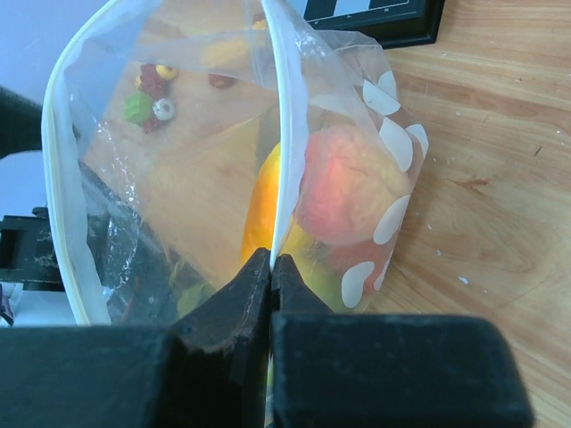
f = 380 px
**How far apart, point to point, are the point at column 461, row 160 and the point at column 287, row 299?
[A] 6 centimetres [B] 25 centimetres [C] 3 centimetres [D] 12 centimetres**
[B]

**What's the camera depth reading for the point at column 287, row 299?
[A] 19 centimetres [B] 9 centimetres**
[B]

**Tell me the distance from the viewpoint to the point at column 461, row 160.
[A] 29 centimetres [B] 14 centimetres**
[A]

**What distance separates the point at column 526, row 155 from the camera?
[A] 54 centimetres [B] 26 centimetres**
[B]

